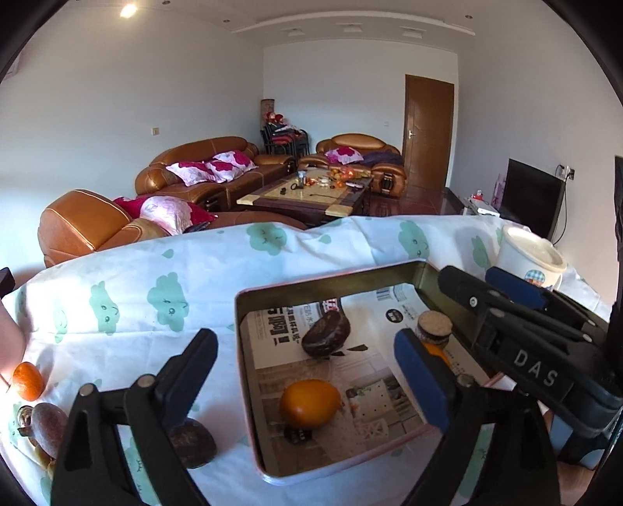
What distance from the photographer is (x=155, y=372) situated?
16.7 centimetres

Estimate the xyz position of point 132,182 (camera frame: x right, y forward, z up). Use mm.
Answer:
(-1823, 1937, 891)

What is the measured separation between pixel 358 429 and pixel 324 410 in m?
0.036

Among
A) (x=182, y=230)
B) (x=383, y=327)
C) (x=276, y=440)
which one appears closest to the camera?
(x=276, y=440)

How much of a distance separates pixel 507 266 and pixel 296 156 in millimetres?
3962

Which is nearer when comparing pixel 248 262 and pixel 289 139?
pixel 248 262

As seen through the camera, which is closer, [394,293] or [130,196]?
[394,293]

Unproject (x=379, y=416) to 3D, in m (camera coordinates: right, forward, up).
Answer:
(0.054, 0.142, -0.109)

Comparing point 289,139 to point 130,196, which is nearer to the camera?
point 130,196

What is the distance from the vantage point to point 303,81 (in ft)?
11.129

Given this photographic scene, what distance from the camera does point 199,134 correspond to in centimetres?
264.0

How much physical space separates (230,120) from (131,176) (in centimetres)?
193.7

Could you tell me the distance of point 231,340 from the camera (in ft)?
0.681

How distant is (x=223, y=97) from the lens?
281.5cm

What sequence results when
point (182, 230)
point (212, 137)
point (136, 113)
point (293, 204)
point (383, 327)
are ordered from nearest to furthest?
point (383, 327) → point (182, 230) → point (293, 204) → point (136, 113) → point (212, 137)

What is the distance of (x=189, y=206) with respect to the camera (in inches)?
49.71

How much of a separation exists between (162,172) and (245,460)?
2.535 meters

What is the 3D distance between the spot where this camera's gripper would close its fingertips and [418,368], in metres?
0.068

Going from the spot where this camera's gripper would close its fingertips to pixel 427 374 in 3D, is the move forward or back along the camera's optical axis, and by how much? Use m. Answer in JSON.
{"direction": "back", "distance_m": 0.058}

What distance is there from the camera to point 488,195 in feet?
7.358

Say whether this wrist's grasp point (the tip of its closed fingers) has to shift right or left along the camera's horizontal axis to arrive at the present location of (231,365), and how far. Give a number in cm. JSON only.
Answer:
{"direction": "left", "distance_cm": 6.2}

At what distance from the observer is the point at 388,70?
288.4 cm

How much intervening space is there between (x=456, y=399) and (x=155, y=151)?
3.004 m

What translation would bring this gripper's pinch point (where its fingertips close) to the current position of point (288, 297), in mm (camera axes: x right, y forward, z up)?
(-14, 85, 6)

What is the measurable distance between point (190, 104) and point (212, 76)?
66.6cm

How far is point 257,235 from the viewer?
25.2cm

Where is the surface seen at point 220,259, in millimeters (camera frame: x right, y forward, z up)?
(-83, 227, 7)
